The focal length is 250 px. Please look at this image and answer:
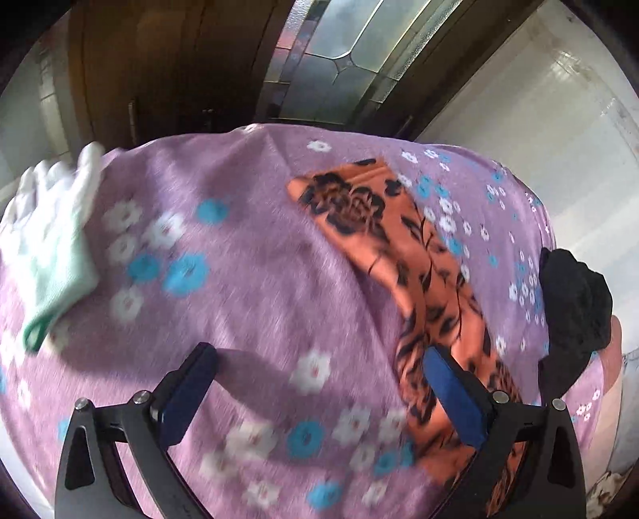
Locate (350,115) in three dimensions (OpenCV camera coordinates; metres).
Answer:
(0.098, -0.482, 0.632)

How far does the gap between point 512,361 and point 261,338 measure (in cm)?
27.4

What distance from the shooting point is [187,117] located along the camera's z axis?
42.1 cm

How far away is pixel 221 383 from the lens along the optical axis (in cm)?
10.2

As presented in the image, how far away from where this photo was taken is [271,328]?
12.3 cm

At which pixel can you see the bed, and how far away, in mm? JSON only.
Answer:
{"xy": [255, 279], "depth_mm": 130}

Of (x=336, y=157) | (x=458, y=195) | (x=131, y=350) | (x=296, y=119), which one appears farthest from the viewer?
(x=296, y=119)

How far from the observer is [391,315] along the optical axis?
0.15 metres

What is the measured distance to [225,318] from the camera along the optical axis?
116 mm

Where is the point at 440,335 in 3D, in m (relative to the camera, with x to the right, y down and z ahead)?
(0.093, 0.047, 0.166)

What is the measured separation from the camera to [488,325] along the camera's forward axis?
20.0 centimetres

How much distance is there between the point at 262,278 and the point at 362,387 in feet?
0.27

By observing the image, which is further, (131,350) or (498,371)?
(498,371)

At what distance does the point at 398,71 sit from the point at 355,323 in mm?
715

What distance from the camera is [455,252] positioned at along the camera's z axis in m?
0.21

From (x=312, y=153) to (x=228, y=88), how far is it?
0.42m

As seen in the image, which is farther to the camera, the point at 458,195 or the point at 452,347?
the point at 458,195

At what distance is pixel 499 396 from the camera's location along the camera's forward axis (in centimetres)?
6.1
